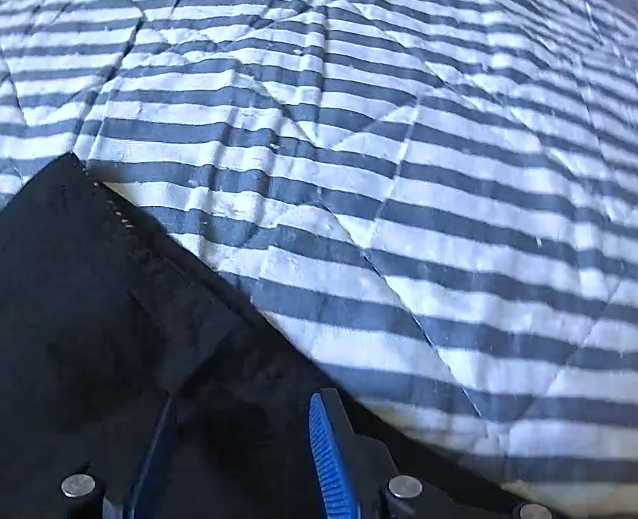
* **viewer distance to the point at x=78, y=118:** 189 millimetres
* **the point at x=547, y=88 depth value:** 233 millimetres
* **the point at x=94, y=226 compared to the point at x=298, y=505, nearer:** The point at x=298, y=505
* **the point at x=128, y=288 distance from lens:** 149 millimetres
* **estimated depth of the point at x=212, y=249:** 164 millimetres
